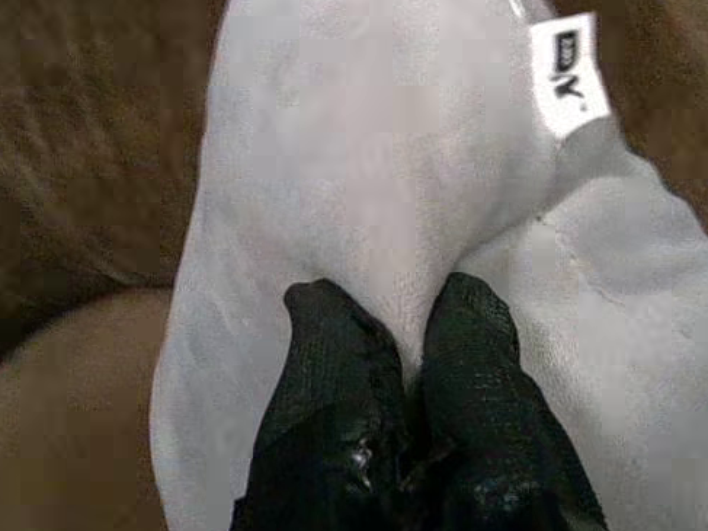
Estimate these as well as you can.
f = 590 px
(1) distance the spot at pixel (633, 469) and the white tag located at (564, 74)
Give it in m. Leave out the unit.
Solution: 0.070
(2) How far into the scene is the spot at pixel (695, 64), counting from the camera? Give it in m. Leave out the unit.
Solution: 0.269
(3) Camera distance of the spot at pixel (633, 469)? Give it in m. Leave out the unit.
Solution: 0.096
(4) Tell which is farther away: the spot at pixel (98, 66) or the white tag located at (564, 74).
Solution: spot at pixel (98, 66)
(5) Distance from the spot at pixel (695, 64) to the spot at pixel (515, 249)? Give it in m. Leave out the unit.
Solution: 0.226
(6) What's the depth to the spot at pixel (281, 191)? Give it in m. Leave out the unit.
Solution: 0.106
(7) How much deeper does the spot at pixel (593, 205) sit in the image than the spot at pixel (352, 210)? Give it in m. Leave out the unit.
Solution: 0.027
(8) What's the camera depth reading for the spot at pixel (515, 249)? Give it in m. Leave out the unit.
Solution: 0.106
